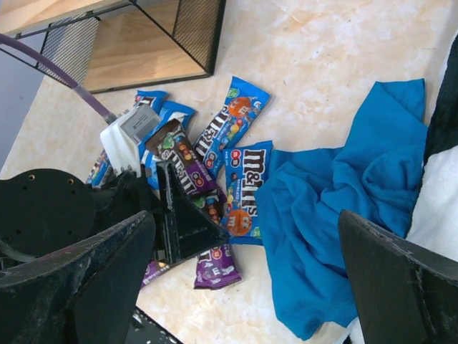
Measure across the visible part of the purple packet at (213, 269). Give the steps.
Real size ~ 5.0 cm
Endpoints: (197, 275), (234, 262)
Size in pixels = sqrt((234 - 197)**2 + (275 - 262)**2) = 39 px
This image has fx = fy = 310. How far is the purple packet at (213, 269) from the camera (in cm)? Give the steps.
Distance from the camera = focal length * real size / size in pixels = 310 * 5.0 / 39 = 39.7 cm
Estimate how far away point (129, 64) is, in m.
0.540
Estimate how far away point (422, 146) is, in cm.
28.2
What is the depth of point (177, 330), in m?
0.394
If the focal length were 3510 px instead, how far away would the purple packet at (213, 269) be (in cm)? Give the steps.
Distance from the camera = focal length * real size / size in pixels = 3510 * 5.0 / 39 = 450.0 cm
